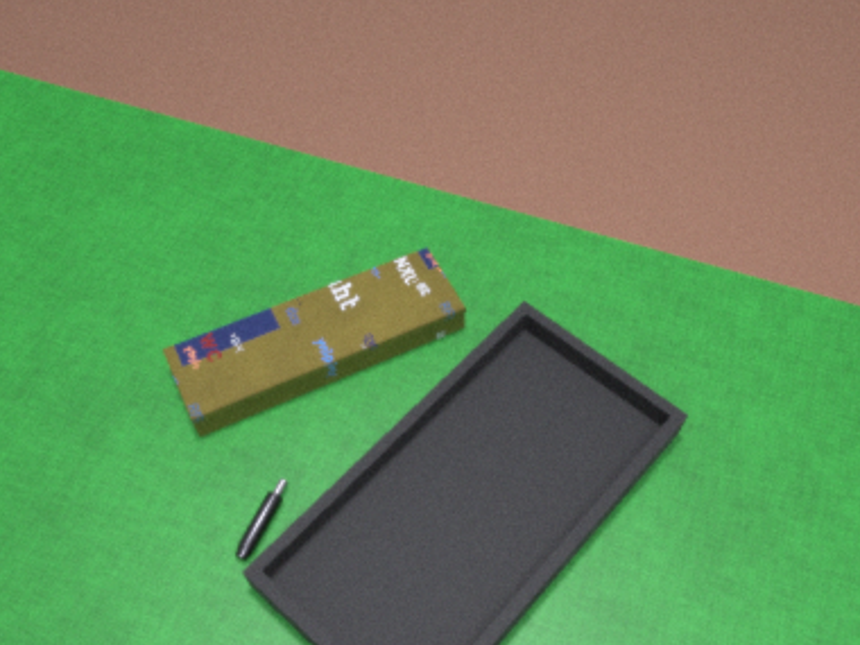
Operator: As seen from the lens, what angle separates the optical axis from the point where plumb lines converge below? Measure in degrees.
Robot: 35
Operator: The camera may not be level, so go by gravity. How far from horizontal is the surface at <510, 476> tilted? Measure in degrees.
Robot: 0
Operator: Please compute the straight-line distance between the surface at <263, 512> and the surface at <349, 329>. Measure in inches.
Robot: 4.8
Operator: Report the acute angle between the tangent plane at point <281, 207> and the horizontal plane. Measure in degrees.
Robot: 0
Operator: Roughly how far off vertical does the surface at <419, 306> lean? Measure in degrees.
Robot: 90
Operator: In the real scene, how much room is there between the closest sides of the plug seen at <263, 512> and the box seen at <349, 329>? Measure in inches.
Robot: 1.9
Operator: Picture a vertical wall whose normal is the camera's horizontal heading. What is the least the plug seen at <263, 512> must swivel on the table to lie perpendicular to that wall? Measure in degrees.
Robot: 24
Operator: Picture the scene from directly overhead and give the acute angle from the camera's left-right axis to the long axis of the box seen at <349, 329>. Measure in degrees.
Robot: 26
